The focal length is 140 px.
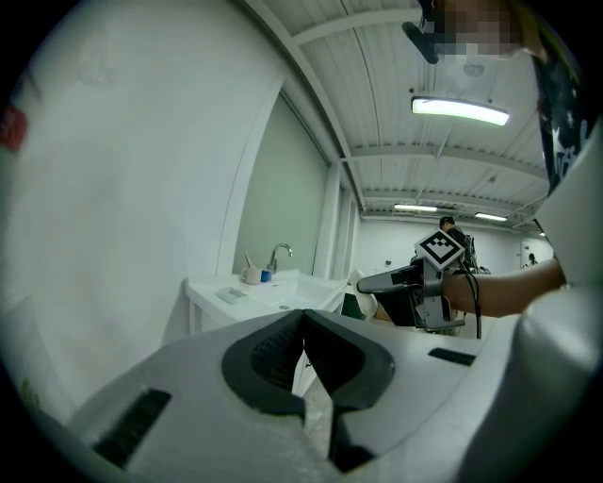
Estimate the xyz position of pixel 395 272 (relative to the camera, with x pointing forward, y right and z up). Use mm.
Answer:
(208, 153, -52)

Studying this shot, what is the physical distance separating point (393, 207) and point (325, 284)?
422.9cm

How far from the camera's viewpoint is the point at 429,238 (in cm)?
19.9

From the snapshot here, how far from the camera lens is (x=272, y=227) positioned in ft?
4.18

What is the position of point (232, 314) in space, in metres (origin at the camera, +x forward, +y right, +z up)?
(0.387, -0.218, -0.230)

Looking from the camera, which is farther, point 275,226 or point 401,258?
point 401,258

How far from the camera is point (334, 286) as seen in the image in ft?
3.72

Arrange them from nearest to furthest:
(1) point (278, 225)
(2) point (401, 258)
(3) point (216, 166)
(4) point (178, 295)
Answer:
(4) point (178, 295), (3) point (216, 166), (1) point (278, 225), (2) point (401, 258)

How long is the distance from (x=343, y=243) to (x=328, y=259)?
109.6cm

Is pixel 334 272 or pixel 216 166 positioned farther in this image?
pixel 334 272

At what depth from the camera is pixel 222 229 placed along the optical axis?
66.7cm

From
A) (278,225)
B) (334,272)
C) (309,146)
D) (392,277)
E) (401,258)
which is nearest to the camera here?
(392,277)

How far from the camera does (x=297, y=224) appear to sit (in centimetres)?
166.1

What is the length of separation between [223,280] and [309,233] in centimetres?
144.9

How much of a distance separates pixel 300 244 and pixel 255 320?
168.8 centimetres

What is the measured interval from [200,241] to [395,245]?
503.9cm

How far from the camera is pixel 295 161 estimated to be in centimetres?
149.4

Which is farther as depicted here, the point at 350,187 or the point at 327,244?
the point at 350,187

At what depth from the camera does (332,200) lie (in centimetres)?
234.1

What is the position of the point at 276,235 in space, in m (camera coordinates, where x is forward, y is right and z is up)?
(1.330, -0.245, 0.050)

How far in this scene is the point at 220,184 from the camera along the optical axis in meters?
0.62

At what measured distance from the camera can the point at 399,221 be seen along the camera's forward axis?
421.0cm

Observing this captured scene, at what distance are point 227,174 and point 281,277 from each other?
781 millimetres
